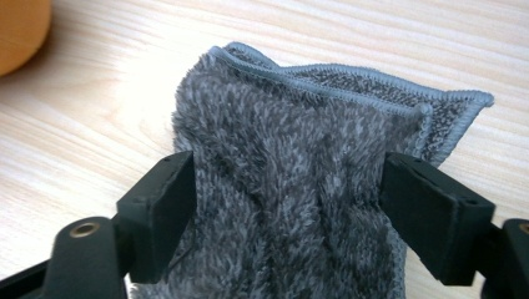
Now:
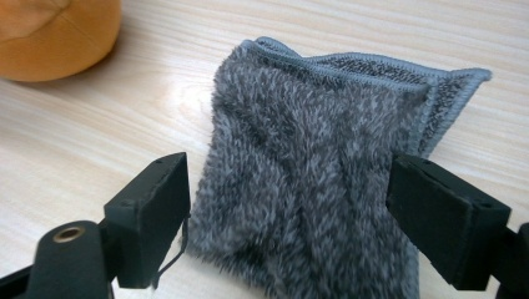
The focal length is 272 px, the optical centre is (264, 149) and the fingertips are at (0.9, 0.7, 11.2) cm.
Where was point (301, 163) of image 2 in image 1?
[272, 205]
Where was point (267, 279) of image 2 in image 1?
out of view
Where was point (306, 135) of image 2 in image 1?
[278, 170]
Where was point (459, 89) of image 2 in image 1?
[456, 115]
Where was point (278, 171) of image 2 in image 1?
[248, 206]
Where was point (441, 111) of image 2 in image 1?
[434, 141]
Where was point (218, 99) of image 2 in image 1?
[179, 120]
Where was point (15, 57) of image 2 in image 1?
out of view
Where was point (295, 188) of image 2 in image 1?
[265, 231]
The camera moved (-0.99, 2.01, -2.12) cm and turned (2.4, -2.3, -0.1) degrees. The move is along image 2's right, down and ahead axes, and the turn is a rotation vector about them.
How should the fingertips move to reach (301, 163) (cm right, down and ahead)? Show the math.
Match in image 1: (272, 205)
Lens distortion: small
With the camera's turn undone = (272, 205) rotated by (-2.4, 2.3, 0.1) degrees = (283, 217)
Shift in y = 217 - 163 = 54 px
Pixels from centre = 217 - 149 = 68 px
Depth = (focal length × move down - pixels from centre × move ahead) / shift = (272 × 2.01 - 68 × (-2.12)) / 54 = (546.72 - (-144.16)) / 54 = 690.88 / 54 = 12.8 cm
Right of the camera = (x - centre x) × depth / focal length = (301 - 264) × 12.8 / 272 = 1.7 cm
Down from the camera = (y - centre y) × depth / focal length = (163 - 149) × 12.8 / 272 = 0.7 cm
Offset = (right, down, depth) - fingertips = (1.7, 0.7, 12.8) - (0.9, 0.7, 11.2) = (0.8, 0.0, 1.6) cm
Between the fingers? maybe
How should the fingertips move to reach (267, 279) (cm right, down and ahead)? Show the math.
Match in image 1: out of view, so can't triangulate
Estimated depth ≈ 12.6 cm
Right of the camera = (x - centre x) × depth / focal length = (267 - 264) × 12.6 / 272 = 0.1 cm
Down from the camera = (y - centre y) × depth / focal length = (279 - 149) × 12.6 / 272 = 6.0 cm
Offset = (right, down, depth) - fingertips = (0.1, 6.0, 12.6) - (0.9, 0.7, 11.2) = (-0.8, 5.3, 1.4) cm
Between the fingers? no
